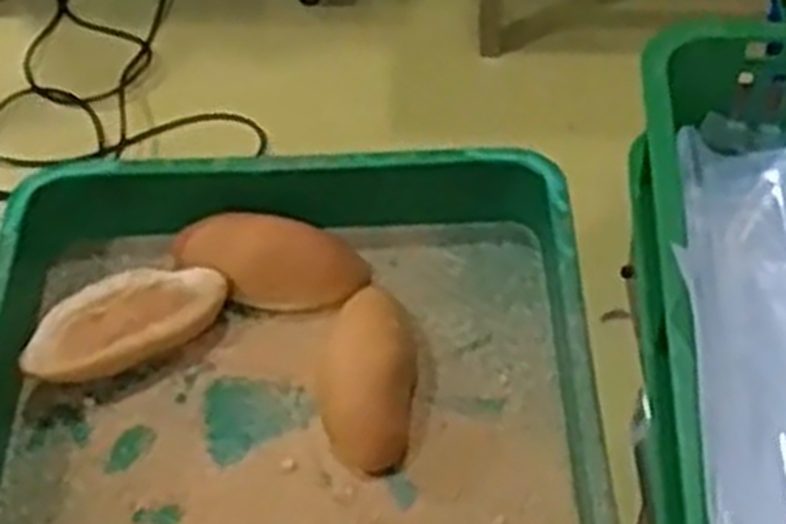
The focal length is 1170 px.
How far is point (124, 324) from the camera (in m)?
0.837
